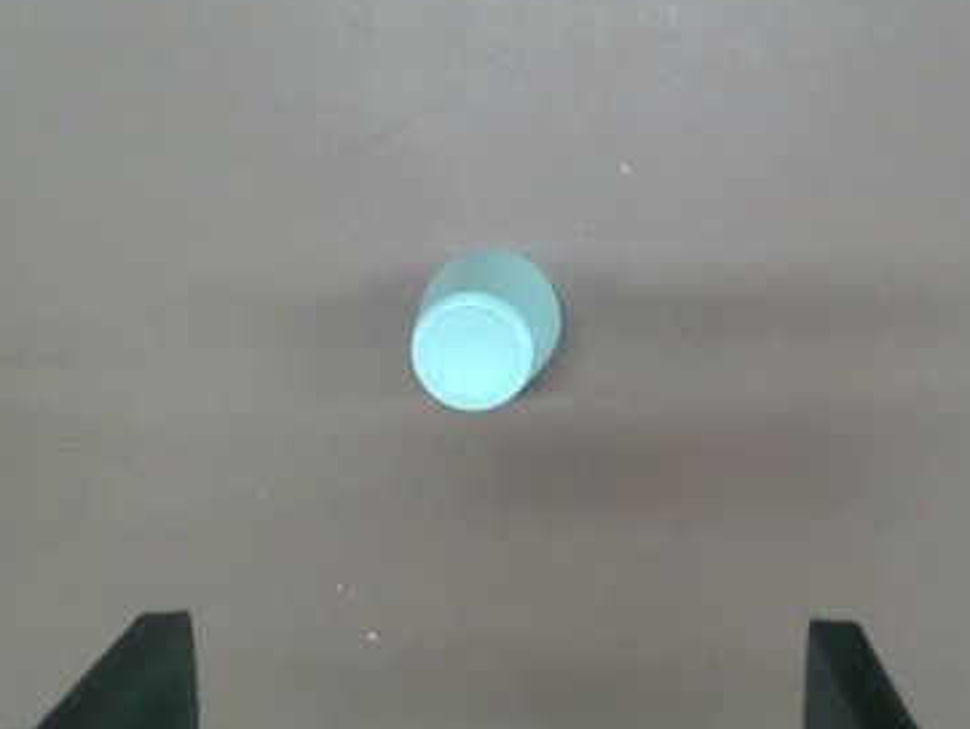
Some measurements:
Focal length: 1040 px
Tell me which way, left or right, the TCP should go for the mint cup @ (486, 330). Left.
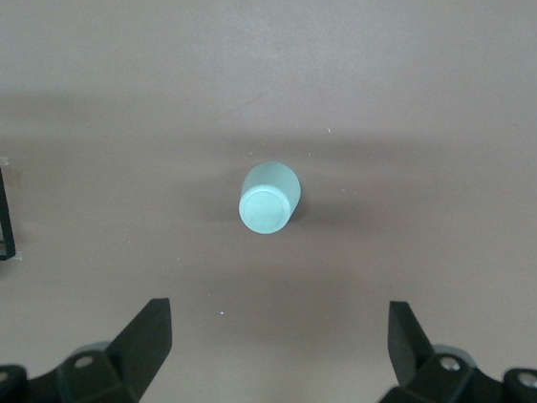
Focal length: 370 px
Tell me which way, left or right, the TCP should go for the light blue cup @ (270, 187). Left.
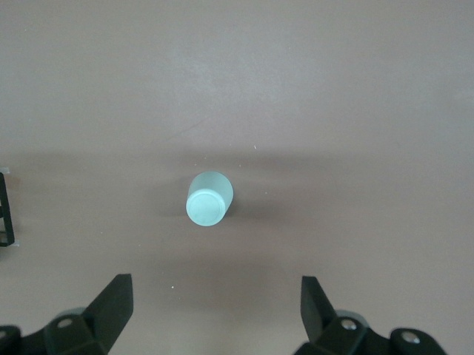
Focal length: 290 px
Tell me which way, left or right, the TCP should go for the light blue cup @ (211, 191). Left.
